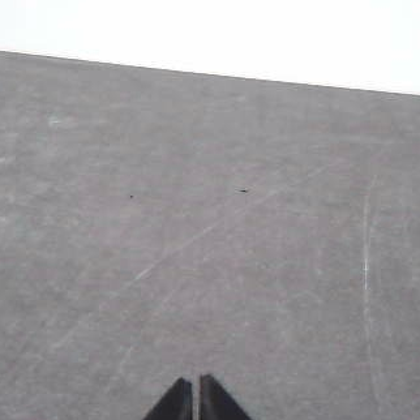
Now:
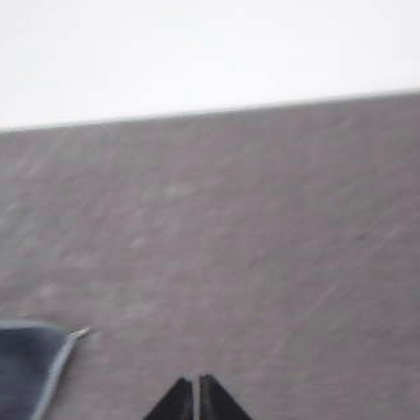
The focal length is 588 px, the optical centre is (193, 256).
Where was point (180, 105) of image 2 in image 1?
[77, 50]
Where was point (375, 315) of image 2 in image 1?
[247, 255]
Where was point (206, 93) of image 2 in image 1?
[106, 43]
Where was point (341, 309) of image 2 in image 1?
[214, 247]
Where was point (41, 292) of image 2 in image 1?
out of view
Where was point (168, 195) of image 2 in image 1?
[48, 124]
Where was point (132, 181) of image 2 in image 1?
[10, 107]
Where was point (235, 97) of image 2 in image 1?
[136, 54]
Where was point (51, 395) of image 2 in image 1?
out of view
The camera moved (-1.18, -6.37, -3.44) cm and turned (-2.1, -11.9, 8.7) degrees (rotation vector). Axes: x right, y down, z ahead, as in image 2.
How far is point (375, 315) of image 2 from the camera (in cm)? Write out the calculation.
Match in image 1: (247, 255)
Lens distortion: small
With the camera's turn undone = (247, 255) rotated by (2.1, 11.9, -8.7) degrees = (372, 215)
Shift in y = 215 − 315 = -100 px
Pixels from centre = 215 − 256 = -41 px
Depth = (focal length × move down − pixels from centre × move ahead) ÷ shift = (588 × (-6.37) − (-41) × (-3.44)) ÷ (-100) = (-3745.56 − 141.04) ÷ (-100) = -3886.6 ÷ (-100) = 38.9 cm
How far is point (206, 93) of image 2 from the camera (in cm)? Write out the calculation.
Match in image 1: (106, 43)
Lens distortion: small
With the camera's turn undone = (106, 43) rotated by (2.1, 11.9, -8.7) degrees = (195, 28)
Shift in y = 28 − 93 = -65 px
Pixels from centre = 28 − 256 = -228 px
Depth = (focal length × move down − pixels from centre × move ahead) ÷ shift = (588 × (-6.37) − (-228) × (-3.44)) ÷ (-65) = (-3745.56 − 784.32) ÷ (-65) = -4529.88 ÷ (-65) = 69.7 cm
